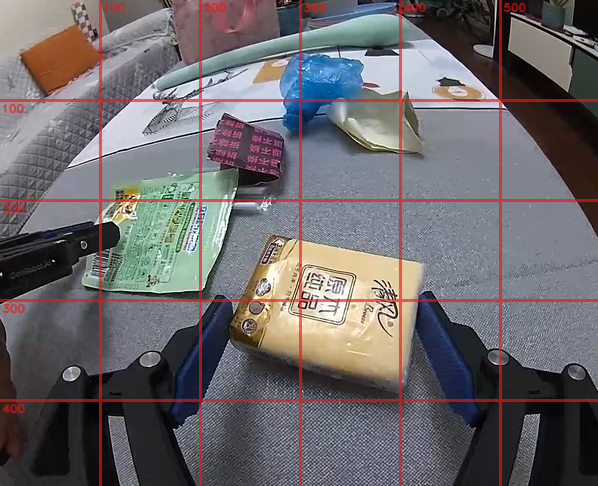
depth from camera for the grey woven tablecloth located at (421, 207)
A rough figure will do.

About 18 cm.

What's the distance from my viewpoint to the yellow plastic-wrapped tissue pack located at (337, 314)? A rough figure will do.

About 11 cm.

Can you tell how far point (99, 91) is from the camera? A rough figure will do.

About 90 cm.

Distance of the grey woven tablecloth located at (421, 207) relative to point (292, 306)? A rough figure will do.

About 11 cm.

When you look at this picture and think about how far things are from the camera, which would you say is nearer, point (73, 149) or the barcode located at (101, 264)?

The barcode located at (101, 264).

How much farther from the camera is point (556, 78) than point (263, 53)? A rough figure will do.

About 36 cm.

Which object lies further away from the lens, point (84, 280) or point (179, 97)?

Point (179, 97).

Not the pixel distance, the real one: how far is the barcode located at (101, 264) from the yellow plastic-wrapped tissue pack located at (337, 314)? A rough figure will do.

About 19 cm.

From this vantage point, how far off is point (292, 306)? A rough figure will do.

About 12 cm.

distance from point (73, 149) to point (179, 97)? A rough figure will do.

About 76 cm.

